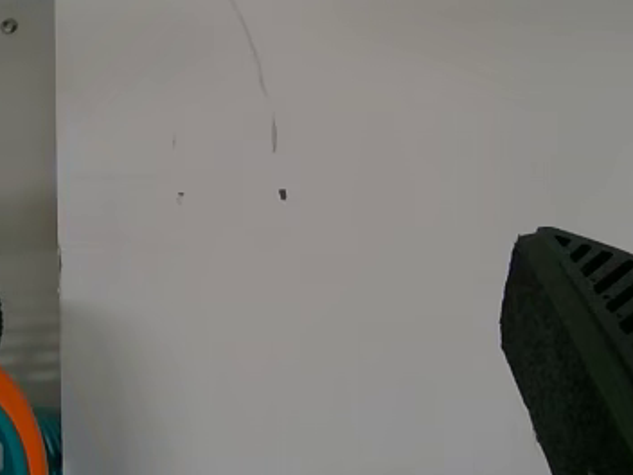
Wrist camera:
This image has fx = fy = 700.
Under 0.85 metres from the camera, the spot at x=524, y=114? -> Yes
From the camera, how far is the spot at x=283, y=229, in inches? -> 15.9 inches
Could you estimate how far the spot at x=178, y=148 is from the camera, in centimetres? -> 41.2 centimetres
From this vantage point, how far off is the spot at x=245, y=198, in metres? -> 0.407 metres
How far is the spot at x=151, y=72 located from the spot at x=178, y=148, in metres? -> 0.053 metres
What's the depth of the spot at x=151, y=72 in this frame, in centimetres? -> 42.2 centimetres
